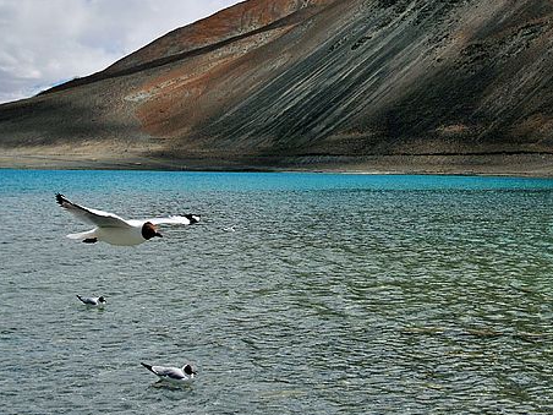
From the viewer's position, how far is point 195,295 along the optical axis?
1691cm

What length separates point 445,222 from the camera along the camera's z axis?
103ft

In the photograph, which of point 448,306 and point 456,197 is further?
point 456,197

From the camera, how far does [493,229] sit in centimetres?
2828

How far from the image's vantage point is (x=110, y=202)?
45.2 meters

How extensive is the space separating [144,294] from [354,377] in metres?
7.20

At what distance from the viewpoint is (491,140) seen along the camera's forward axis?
7540cm

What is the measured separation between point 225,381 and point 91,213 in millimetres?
2685

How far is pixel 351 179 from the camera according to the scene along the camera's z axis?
243 feet

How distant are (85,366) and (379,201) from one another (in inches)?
1316

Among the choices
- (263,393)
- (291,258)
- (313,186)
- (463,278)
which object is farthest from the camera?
(313,186)

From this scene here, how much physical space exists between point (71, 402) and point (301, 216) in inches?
991

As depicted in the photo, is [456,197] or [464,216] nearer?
[464,216]

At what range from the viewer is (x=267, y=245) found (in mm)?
24849

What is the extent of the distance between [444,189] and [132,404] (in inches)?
1821

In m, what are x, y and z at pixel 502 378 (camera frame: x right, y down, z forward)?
(2.81, 2.13, 10.57)

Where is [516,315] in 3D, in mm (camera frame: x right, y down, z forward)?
(4030, 1811, 14178)

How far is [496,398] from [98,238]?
5.55 metres

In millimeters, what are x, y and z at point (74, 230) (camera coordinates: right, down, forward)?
(-6959, 782, 30537)

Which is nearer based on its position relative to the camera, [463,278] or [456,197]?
[463,278]

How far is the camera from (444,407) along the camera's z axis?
9.54 metres

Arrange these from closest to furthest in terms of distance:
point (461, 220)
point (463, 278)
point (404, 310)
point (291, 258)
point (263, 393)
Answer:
1. point (263, 393)
2. point (404, 310)
3. point (463, 278)
4. point (291, 258)
5. point (461, 220)

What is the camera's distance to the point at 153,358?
12011 millimetres
